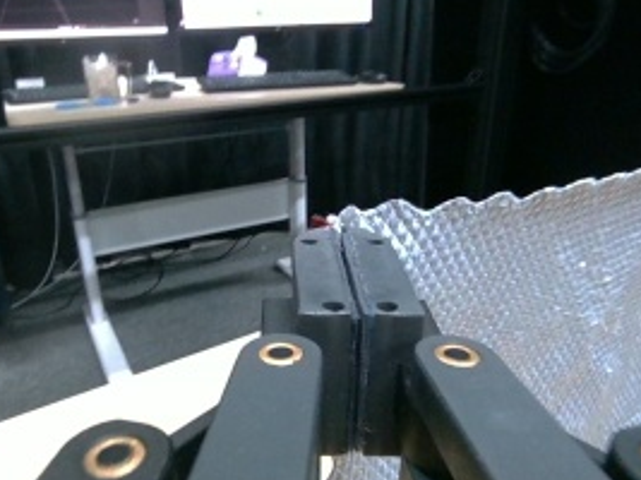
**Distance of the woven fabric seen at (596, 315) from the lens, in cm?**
17.8cm

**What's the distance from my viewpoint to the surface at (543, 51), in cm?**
131.4cm

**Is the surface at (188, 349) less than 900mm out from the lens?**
no

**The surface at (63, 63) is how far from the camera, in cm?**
154.2cm

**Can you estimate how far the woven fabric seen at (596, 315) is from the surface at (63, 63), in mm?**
1717mm

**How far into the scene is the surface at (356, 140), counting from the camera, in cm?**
227.5cm

